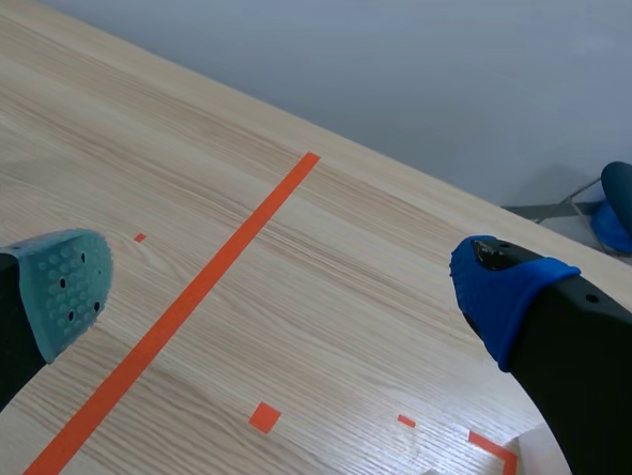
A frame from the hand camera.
When you look at this picture and think about how far things are from the camera, which would you say is nearer, the spot at <334, 435> or the spot at <371, 342>?
the spot at <334, 435>
Determine whether the spot at <157, 243> is positioned at a distance of less than 67 centimetres from the camera. (yes/no)
yes
depth from camera for the spot at <314, 349>
No need to be exact.
38 centimetres
